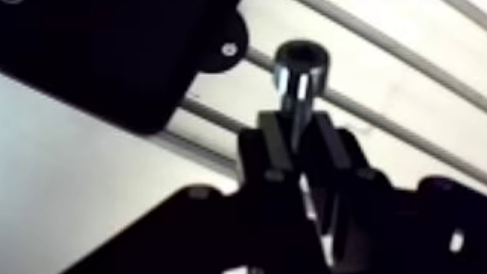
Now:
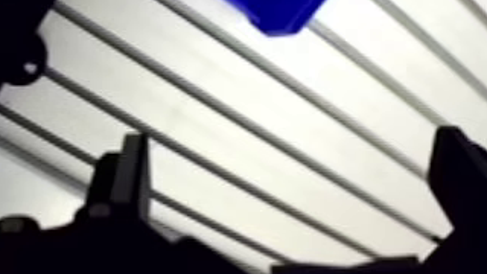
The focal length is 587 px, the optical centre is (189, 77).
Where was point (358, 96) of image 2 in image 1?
out of view
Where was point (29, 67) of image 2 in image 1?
[227, 49]
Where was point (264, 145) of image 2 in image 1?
[485, 117]
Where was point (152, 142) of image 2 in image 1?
[368, 126]
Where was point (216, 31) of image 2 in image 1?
out of view
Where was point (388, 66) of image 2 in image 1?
out of view
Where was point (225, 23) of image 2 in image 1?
out of view
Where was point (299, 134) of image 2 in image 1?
out of view
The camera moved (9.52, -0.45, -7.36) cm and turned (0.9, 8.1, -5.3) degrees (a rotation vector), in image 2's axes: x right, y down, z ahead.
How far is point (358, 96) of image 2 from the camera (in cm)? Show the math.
Match in image 1: out of view, so can't triangulate
Depth ~ 48.7 cm
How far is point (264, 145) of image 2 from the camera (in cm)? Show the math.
Match in image 1: (485, 117)
Lens distortion: too large to triangulate
Depth ~ 49.7 cm
